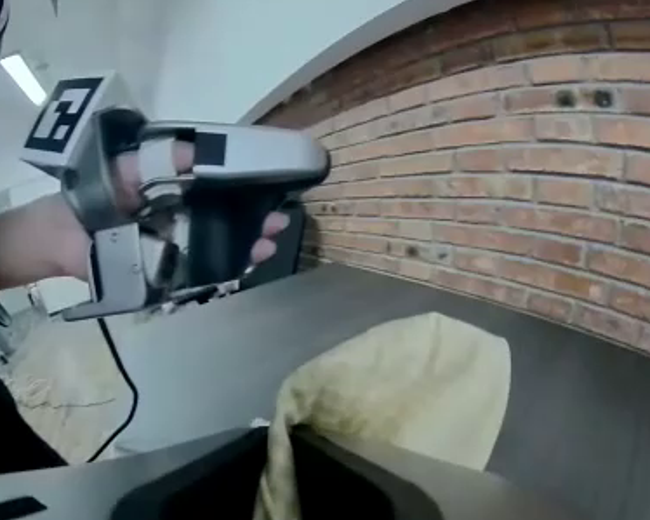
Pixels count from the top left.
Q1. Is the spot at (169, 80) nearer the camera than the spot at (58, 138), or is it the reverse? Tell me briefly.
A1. Going with the spot at (58, 138).

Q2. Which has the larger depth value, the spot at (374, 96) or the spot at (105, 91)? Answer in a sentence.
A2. That would be the spot at (374, 96).

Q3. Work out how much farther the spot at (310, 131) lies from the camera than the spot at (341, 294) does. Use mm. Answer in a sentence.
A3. The spot at (310, 131) is farther by 252 mm.

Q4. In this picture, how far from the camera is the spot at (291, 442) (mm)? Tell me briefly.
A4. 87 mm, roughly.

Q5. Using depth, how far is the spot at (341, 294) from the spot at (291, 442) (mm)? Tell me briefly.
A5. approx 639 mm

